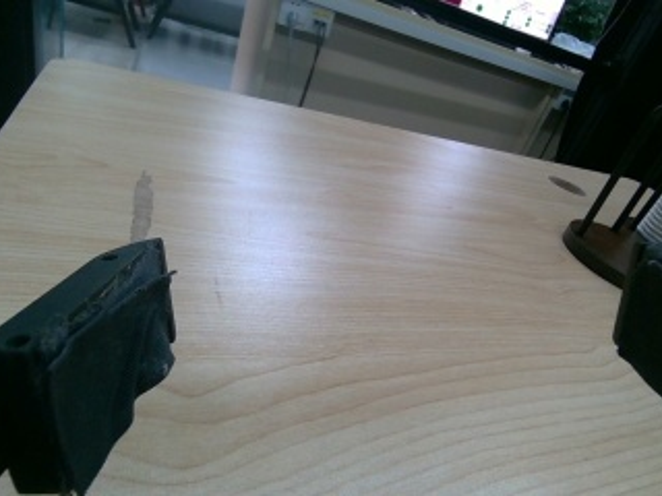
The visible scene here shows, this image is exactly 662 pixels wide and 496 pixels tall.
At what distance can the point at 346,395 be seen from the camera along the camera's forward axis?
171mm

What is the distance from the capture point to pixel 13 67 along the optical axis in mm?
1089

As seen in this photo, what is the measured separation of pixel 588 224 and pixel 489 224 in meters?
0.084

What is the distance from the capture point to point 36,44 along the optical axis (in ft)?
3.812

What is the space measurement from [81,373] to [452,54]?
69.49 inches

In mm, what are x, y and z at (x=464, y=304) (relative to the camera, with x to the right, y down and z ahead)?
(75, 32, 248)

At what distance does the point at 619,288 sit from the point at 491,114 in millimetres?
1618

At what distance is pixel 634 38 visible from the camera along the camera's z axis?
4.386 feet

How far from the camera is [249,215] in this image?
0.260 meters

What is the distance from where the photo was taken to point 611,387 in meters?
0.221

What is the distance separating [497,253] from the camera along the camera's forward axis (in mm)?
319

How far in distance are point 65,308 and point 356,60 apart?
161.6 cm

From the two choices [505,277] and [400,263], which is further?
[505,277]

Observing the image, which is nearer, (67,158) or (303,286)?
(303,286)

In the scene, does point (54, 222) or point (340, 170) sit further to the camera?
point (340, 170)

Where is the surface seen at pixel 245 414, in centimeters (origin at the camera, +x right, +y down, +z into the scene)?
(-2.9, 5.6, 15.2)

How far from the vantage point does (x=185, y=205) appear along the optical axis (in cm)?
25.0

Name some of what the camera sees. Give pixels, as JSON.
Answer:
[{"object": "rack", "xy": [623, 242]}]
